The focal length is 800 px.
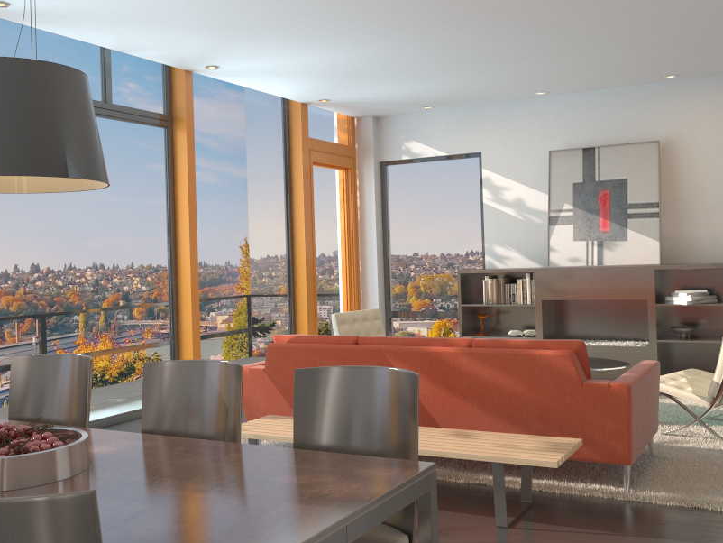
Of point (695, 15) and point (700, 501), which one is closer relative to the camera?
point (700, 501)

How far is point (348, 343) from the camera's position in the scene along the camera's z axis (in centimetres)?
505

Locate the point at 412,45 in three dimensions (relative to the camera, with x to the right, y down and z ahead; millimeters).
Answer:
(437, -1937, 6790)

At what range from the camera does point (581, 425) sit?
172 inches

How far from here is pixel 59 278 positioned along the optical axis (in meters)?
6.41

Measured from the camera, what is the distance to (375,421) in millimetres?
2736

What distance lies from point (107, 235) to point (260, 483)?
5.00 meters

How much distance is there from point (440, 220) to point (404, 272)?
2.73ft

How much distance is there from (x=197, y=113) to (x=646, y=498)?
5.53 metres

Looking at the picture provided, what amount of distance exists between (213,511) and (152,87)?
5.96 metres

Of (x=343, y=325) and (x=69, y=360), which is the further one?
(x=343, y=325)

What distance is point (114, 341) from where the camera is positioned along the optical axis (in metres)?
6.90

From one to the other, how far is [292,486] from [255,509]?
21 cm

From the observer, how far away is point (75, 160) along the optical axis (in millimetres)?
2358

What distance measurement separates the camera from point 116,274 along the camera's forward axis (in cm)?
693

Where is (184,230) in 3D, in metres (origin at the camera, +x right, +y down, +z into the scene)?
(-1.65, -0.38, 7.49)

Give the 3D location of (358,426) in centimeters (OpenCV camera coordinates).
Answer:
(-1, 53, 276)

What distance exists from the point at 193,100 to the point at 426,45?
2.29 metres

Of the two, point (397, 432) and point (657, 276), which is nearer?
point (397, 432)

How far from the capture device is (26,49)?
616 cm

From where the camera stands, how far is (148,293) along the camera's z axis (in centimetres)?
726

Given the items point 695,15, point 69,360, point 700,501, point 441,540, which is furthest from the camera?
point 695,15

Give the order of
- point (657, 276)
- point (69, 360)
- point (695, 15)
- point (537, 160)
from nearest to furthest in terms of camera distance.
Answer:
point (69, 360) → point (695, 15) → point (657, 276) → point (537, 160)
